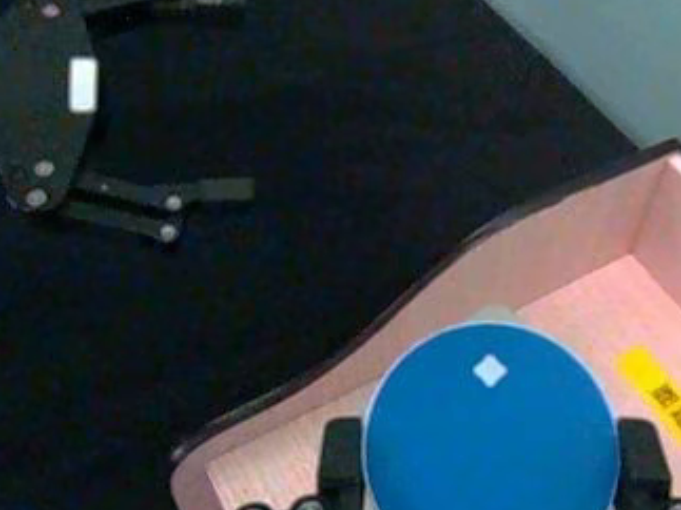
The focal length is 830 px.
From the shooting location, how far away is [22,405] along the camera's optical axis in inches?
14.68

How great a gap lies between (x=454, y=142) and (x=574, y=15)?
0.356 feet

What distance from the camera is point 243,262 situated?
1.365 ft

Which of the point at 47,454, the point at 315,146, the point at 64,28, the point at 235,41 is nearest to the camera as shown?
the point at 64,28

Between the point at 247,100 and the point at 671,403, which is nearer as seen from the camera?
the point at 671,403

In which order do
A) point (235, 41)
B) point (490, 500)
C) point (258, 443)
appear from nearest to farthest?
point (490, 500)
point (258, 443)
point (235, 41)

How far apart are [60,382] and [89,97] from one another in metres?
0.144

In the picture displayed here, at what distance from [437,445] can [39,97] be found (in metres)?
0.198

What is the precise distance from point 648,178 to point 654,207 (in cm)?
1.9

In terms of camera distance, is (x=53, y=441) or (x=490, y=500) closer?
(x=490, y=500)

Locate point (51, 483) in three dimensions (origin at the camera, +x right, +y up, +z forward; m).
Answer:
(-0.112, -0.089, 0.352)

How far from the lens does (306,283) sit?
1.342ft

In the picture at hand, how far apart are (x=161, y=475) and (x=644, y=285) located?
0.673 feet

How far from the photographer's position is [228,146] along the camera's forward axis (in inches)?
18.31

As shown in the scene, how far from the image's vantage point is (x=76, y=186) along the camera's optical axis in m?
0.284

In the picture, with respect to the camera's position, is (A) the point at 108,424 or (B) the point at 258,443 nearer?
(B) the point at 258,443

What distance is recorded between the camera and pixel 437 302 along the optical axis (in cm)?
26.4

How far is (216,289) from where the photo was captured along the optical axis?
0.407m

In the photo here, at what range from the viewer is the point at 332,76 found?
19.69 inches

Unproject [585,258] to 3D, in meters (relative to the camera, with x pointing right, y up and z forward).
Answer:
(0.089, -0.001, 0.294)

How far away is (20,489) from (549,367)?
0.263 metres

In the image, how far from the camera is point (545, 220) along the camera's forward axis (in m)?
0.258

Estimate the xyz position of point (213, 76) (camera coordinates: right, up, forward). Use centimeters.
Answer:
(-7.4, 10.6, 50.0)
